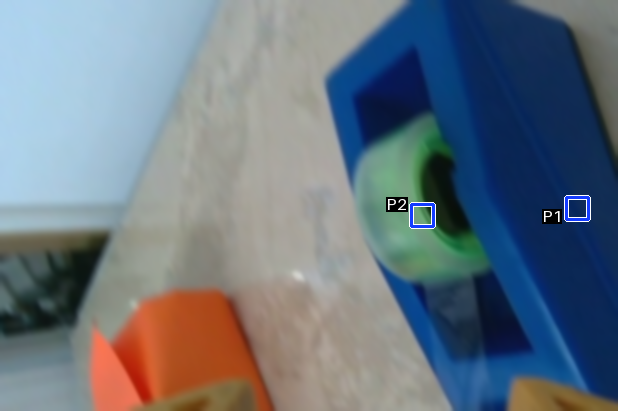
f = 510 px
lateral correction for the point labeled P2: right by 0.9cm
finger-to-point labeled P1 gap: 8.0cm
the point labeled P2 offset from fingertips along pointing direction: 4.7cm
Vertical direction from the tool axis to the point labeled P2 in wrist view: up
